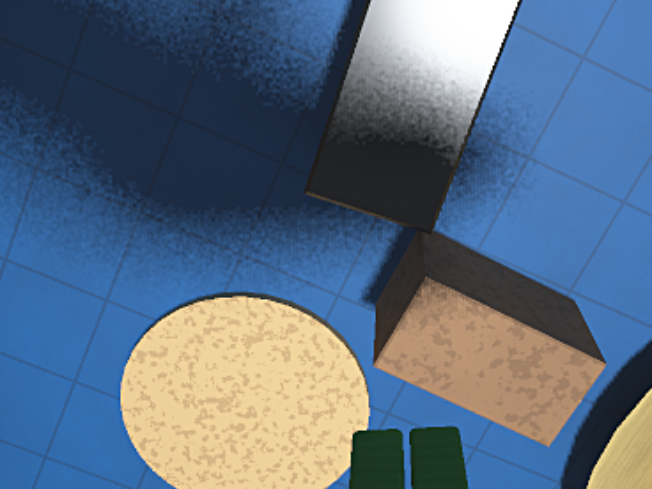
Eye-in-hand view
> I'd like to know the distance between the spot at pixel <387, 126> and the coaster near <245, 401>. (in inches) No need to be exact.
About 5 in.
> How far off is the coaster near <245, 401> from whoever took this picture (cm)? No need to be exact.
Depth: 28 cm.
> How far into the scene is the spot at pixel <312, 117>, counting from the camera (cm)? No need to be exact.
Somewhere near 24 cm.
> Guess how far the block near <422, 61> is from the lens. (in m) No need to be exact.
0.19 m from the camera.
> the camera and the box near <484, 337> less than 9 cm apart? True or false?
false
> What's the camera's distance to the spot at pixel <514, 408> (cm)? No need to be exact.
Roughly 23 cm.
